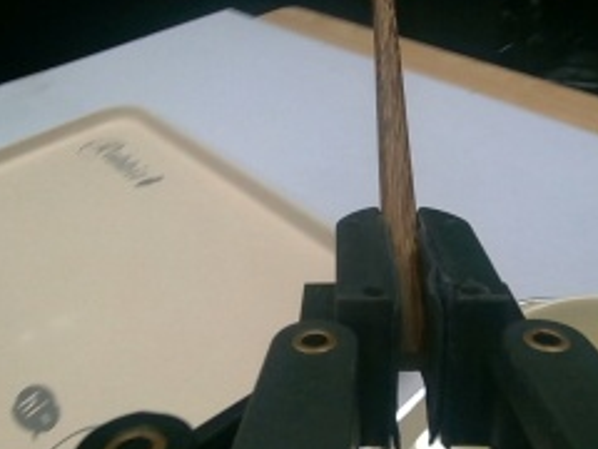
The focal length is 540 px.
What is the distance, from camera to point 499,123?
0.437 meters

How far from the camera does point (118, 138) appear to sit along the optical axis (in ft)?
1.574

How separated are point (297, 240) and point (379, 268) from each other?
10.48 inches

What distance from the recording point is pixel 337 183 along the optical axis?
398mm

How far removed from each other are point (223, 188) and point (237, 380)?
0.169 m

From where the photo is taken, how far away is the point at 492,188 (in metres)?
0.372

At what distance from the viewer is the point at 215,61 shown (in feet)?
1.967

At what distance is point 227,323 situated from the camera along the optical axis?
30.5 centimetres

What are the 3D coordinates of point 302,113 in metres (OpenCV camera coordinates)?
(0.005, -0.099, 0.486)

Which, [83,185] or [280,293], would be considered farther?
[83,185]

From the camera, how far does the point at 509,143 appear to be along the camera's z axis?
41.2 centimetres

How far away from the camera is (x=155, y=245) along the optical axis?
0.364m

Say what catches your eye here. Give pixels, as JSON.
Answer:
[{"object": "chopstick", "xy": [392, 71]}]

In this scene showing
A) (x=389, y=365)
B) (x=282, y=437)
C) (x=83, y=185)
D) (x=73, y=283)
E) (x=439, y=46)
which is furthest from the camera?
(x=439, y=46)

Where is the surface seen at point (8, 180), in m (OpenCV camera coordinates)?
(-0.227, -0.034, 0.449)

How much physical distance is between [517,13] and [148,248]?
1750 mm

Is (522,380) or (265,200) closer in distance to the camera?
(522,380)

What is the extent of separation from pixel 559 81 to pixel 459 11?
18.33 inches
